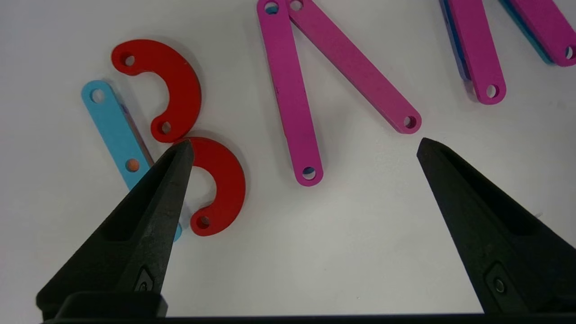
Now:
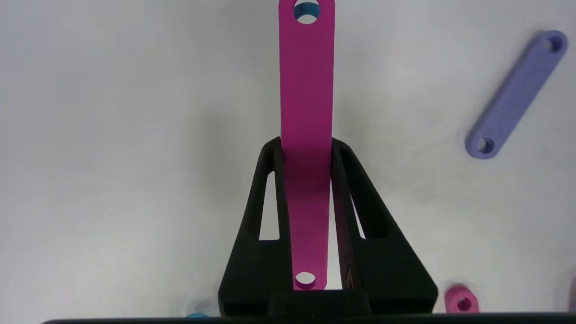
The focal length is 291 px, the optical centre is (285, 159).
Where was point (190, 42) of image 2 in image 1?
out of view
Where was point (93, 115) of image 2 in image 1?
out of view
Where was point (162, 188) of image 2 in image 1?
out of view
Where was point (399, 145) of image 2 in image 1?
out of view
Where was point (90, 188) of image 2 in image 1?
out of view
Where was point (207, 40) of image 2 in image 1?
out of view
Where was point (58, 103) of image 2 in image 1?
out of view
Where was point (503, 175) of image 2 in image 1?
out of view
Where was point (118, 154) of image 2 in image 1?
out of view
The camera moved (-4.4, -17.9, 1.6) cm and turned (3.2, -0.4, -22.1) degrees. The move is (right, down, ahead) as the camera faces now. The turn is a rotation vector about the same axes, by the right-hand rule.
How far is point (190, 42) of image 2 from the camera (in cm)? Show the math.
Same point in image 1: out of view, so can't triangulate
Estimated depth ≈ 18.1 cm
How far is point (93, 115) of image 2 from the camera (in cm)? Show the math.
Same point in image 1: out of view, so can't triangulate
Estimated depth ≈ 18.3 cm
